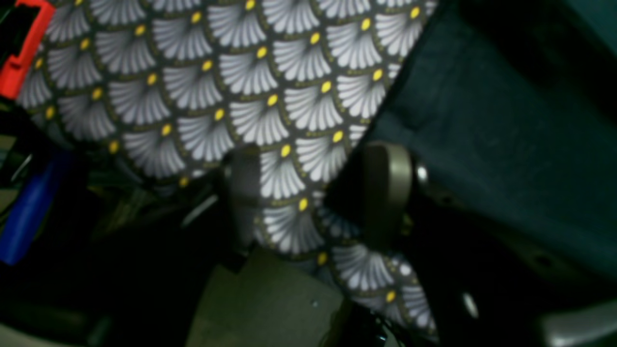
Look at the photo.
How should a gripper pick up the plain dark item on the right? Pinch a fold or edge gently
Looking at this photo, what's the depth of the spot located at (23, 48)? 133 mm
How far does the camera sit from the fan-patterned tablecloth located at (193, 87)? 138 mm
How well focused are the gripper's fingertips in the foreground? They are blurry and out of focus
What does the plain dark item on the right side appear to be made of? Soft woven or knitted fabric
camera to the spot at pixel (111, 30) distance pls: 138 mm
